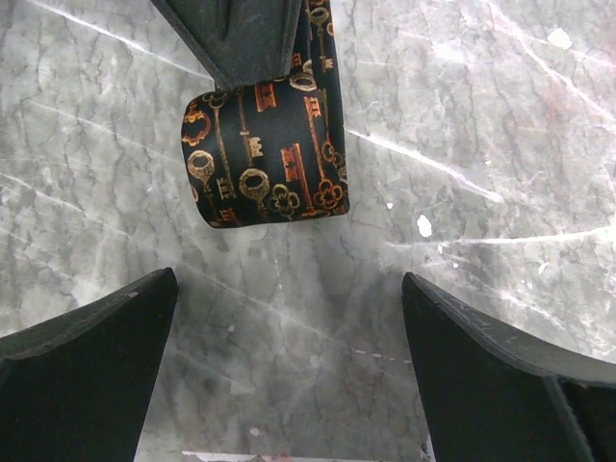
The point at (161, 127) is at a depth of 17.1 centimeters.
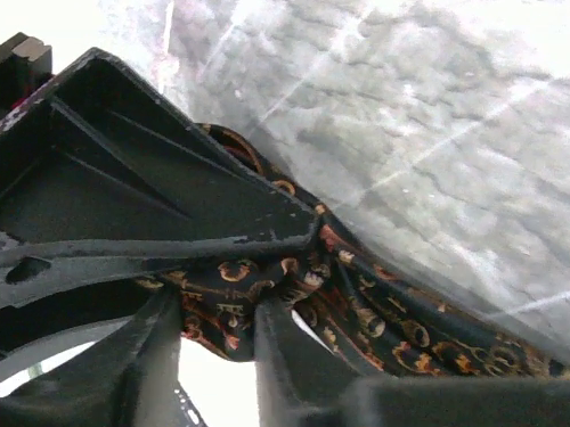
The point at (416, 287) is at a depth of 12.7 centimeters.
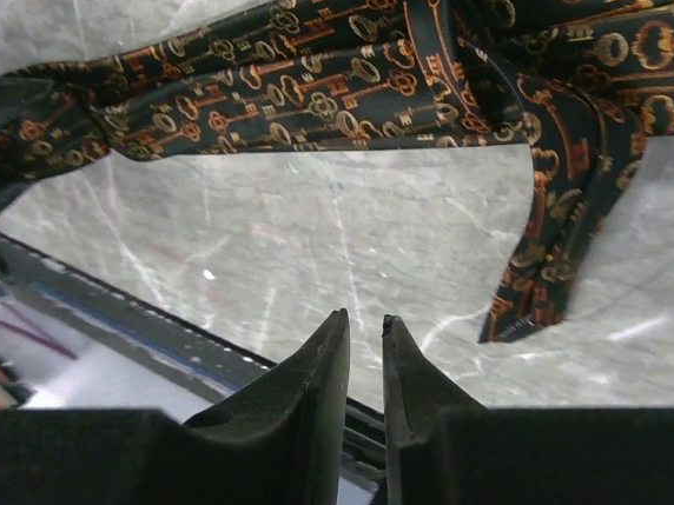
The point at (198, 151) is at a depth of 25.1 centimeters.
